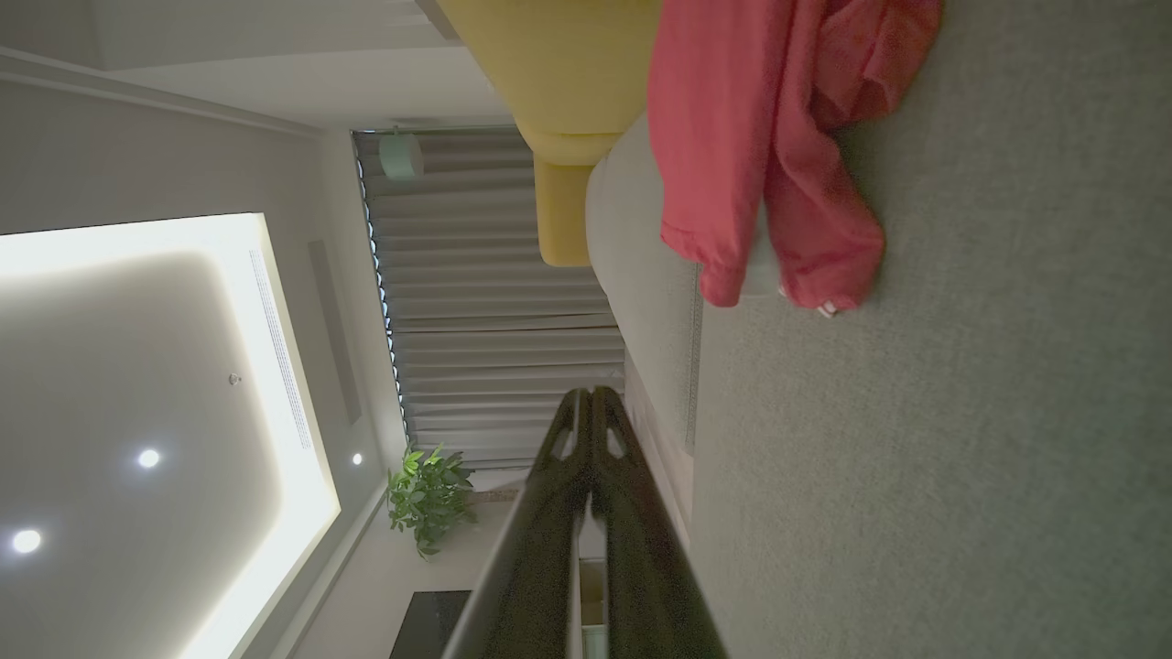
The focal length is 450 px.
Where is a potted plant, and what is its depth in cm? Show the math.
Position in the image: (428, 488)
Edges: (391, 525), (463, 467)
Apparent span = √((463 − 391)² + (525 − 467)²) = 92 px
Physical span ≈ 67.5 cm
Distance from the camera = focal length × physical span / apparent span = 450 × 67.5 / 92 = 330.2 cm
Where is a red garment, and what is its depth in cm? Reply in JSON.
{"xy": [775, 70], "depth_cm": 14.8}
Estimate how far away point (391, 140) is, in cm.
279.6
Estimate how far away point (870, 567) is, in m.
0.168
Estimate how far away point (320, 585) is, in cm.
304.7
